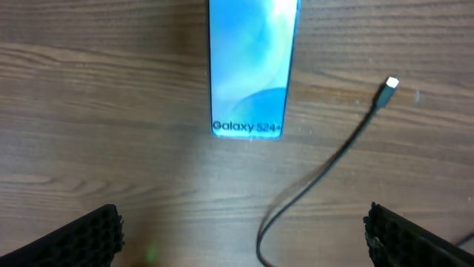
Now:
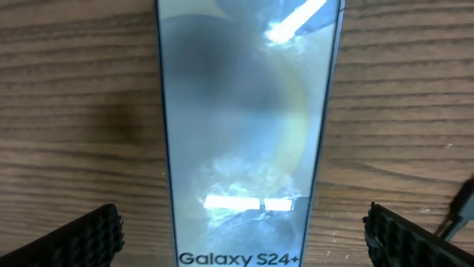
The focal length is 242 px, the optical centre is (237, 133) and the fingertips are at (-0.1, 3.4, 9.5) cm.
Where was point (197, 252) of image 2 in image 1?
[223, 121]
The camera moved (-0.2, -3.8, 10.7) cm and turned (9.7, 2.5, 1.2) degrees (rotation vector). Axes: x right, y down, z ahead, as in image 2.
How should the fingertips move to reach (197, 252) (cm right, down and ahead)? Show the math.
In image 1: (223, 121)
Lens distortion: small
With the camera's turn undone = (223, 121) rotated by (-9.7, -2.5, -1.2) degrees = (212, 163)
Disparity in y = 163 - 252 = -89 px
Pixels from centre = 163 - 133 = 30 px
Depth = (focal length * move down - pixels from centre * move ahead) / disparity = (242 * (-3.8) - 30 * 10.7) / (-89) = (-919.6 - 321) / (-89) = -1240.6 / (-89) = 13.9 cm
Right of the camera = (x - centre x) * depth / focal length = (197 - 237) * 13.9 / 242 = -2.3 cm
Down from the camera = (y - centre y) * depth / focal length = (252 - 133) * 13.9 / 242 = 6.8 cm
From the fingertips = (right, down, depth) - fingertips = (-2.3, 6.8, 13.9) - (-0.1, 3.4, 9.5) = (-2.2, 3.4, 4.4) cm
Between the fingers? no
